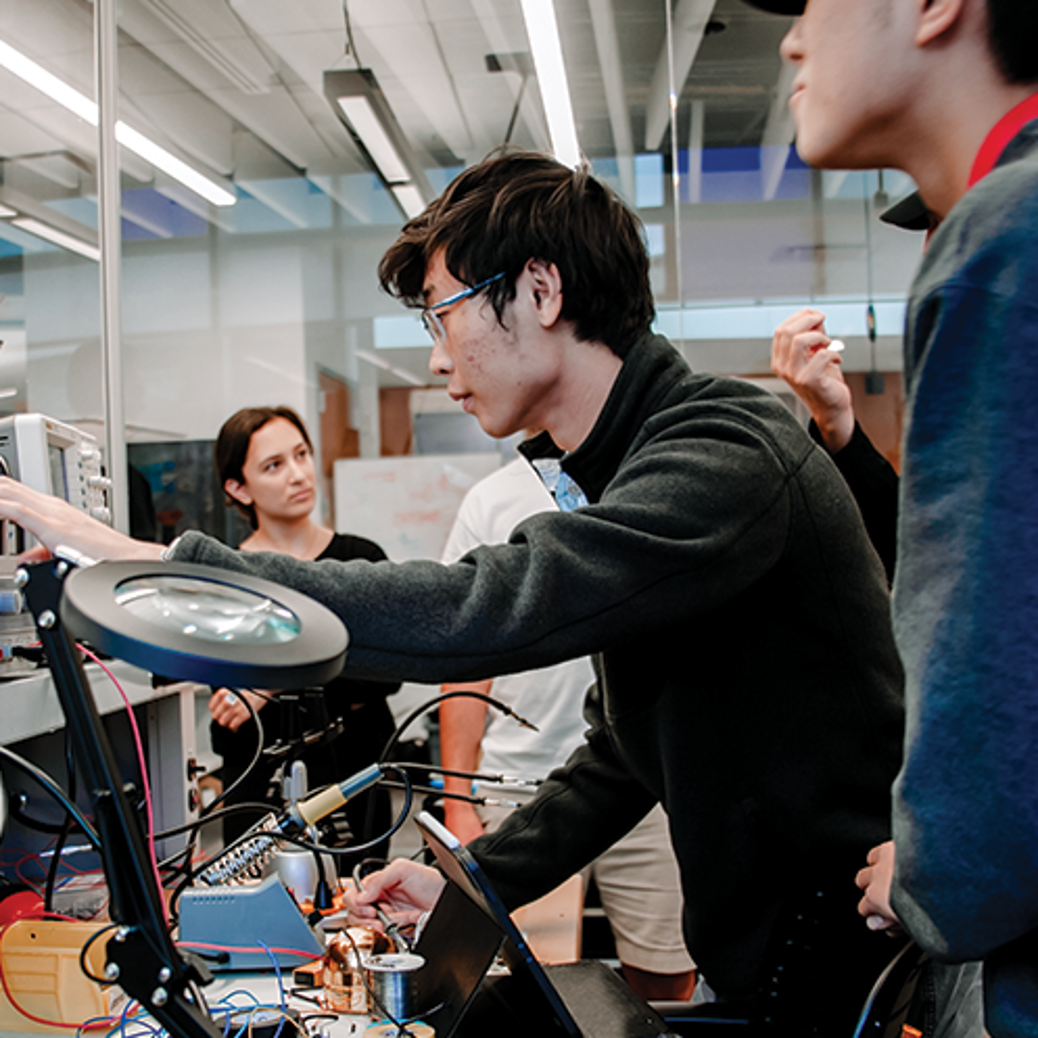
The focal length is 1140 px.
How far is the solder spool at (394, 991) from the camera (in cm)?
113.2
